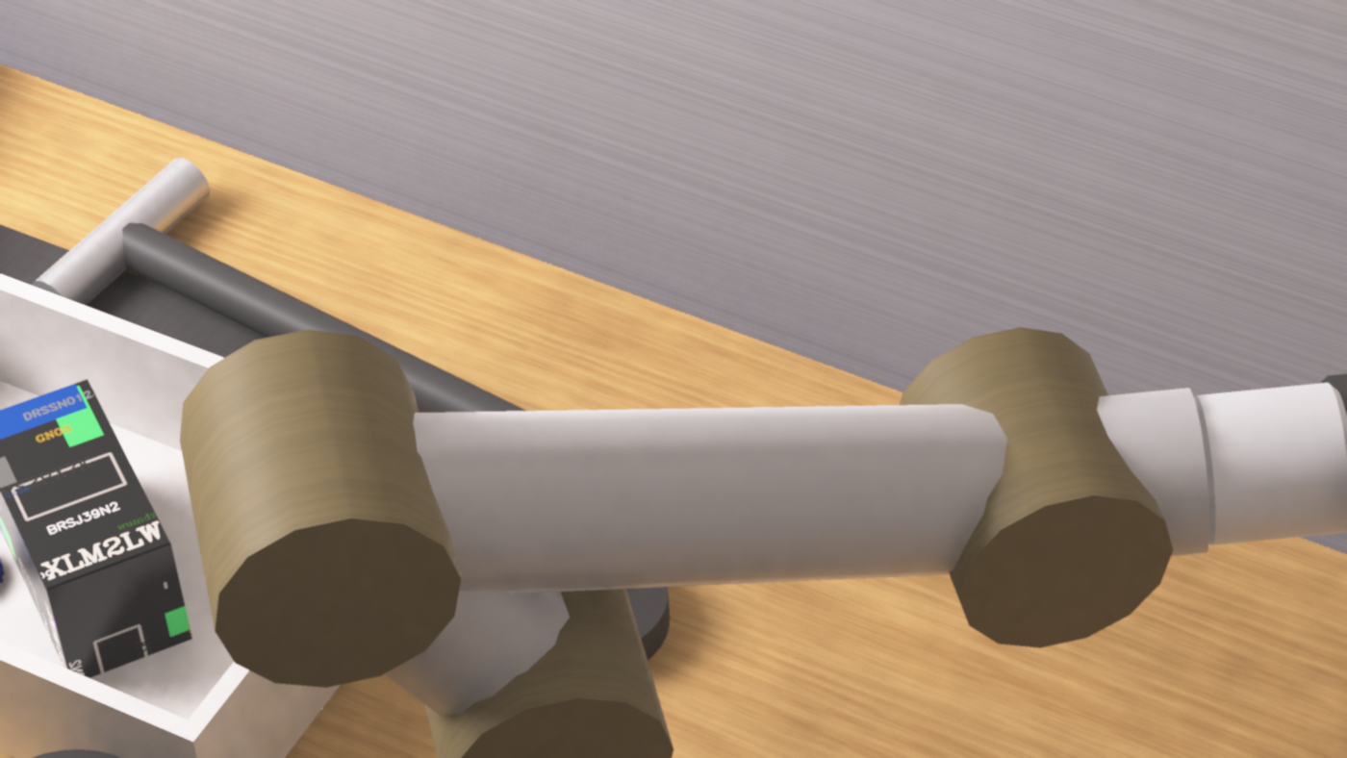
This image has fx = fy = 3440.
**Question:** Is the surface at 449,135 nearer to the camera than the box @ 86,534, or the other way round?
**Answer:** box @ 86,534

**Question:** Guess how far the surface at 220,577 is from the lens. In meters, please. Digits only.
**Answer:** 1.24

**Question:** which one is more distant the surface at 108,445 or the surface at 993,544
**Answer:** surface at 108,445

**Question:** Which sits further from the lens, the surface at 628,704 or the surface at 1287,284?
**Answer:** surface at 1287,284

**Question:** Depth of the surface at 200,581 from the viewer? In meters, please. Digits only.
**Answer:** 1.64

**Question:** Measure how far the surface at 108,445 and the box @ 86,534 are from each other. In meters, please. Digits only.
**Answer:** 0.06

